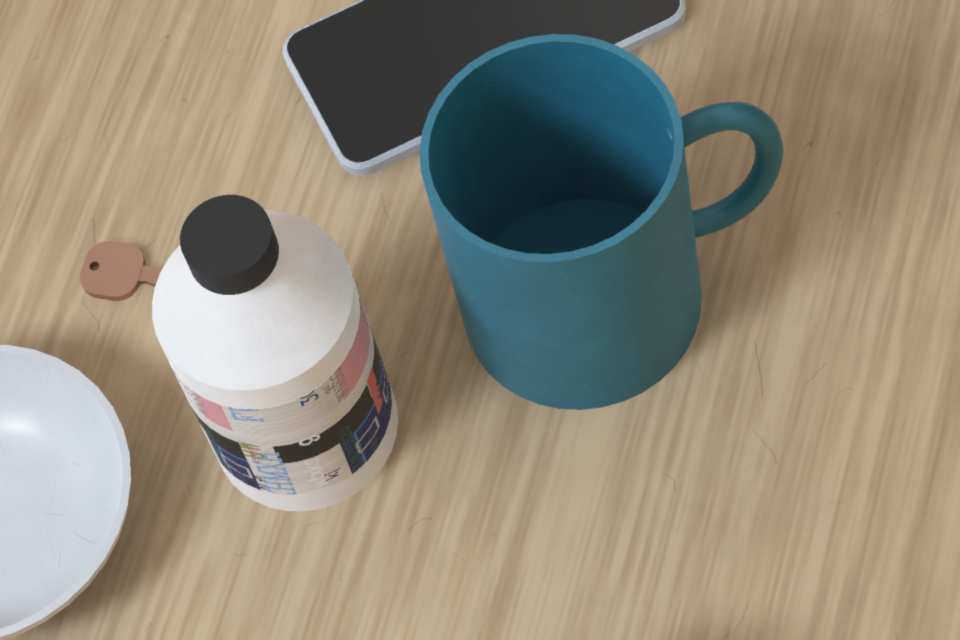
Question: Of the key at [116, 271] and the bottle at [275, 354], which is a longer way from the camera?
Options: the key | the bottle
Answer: the key

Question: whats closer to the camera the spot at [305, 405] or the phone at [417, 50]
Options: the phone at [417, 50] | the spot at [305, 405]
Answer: the spot at [305, 405]

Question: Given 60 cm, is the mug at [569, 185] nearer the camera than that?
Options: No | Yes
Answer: No

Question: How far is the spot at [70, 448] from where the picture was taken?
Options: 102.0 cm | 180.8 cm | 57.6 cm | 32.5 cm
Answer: 102.0 cm

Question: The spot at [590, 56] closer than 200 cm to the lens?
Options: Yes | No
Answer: Yes

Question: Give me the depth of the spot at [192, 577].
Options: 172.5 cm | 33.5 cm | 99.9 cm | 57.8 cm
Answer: 99.9 cm

